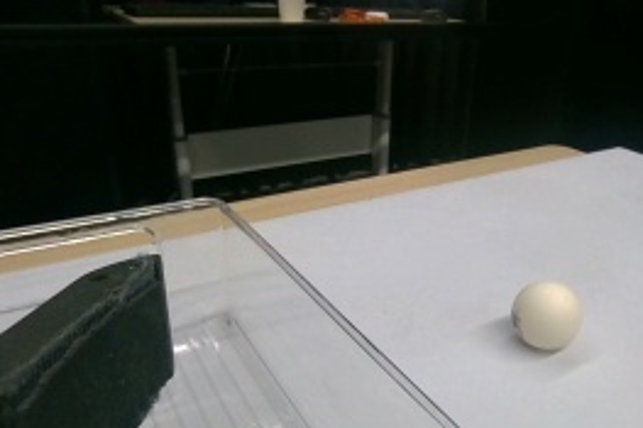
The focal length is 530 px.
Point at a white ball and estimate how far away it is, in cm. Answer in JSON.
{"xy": [548, 306], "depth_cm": 30.0}
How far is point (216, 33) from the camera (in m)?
1.082
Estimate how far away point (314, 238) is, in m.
0.436
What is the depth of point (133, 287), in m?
0.077
